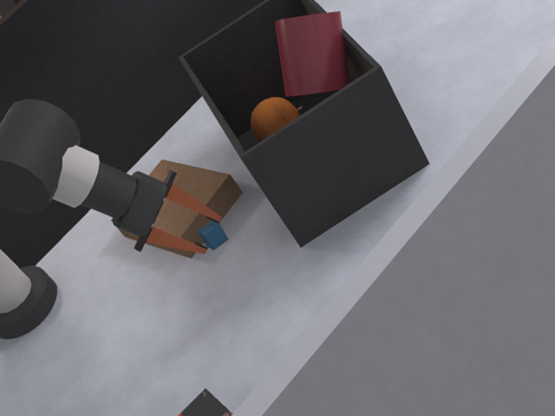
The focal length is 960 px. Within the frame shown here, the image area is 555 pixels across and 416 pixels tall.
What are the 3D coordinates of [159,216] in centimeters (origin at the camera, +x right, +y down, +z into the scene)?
(-16.7, 1.2, 137.0)

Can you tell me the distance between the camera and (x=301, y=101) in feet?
4.821

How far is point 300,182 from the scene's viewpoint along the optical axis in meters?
1.196

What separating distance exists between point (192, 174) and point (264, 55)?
0.206 meters

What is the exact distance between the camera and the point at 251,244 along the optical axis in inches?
51.24

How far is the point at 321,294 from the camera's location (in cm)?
117.9

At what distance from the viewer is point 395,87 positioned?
1394 millimetres

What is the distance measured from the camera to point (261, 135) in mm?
1367

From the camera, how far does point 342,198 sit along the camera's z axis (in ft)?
4.040

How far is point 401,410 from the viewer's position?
70.2 centimetres

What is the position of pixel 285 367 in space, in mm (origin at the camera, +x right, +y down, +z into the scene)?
(5, 104, 627)

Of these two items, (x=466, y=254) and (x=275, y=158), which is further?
(x=275, y=158)

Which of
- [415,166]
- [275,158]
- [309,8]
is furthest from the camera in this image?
[309,8]

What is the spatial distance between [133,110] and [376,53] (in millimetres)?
478

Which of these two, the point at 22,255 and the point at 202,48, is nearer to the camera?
the point at 202,48

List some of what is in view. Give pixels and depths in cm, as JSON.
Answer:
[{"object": "mug", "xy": [312, 54], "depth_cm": 121.2}]

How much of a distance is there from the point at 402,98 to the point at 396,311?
0.743m

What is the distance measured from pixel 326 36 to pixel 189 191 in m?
0.315
